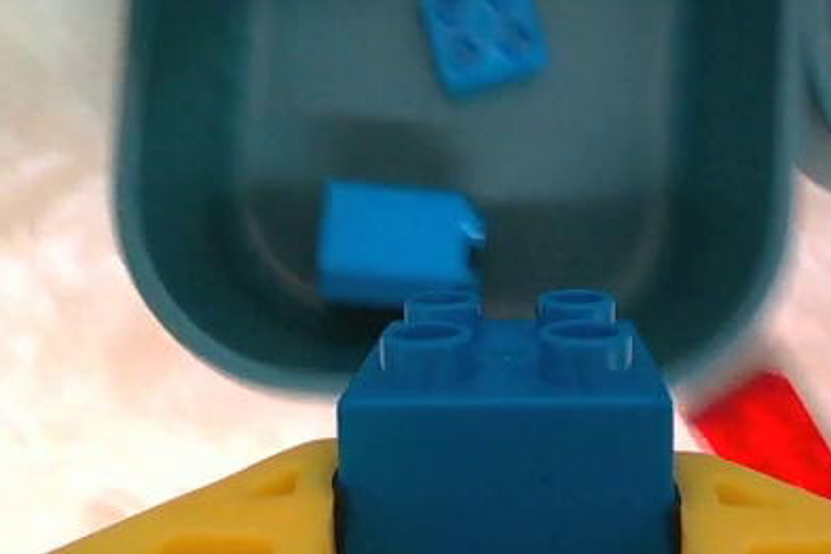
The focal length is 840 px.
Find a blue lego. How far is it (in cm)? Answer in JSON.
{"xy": [506, 500], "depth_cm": 7.6}
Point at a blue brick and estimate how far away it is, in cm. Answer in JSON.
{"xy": [394, 242], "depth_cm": 22.6}
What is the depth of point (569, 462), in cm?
7.6
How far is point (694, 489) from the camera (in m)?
0.079
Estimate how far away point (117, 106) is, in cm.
19.1
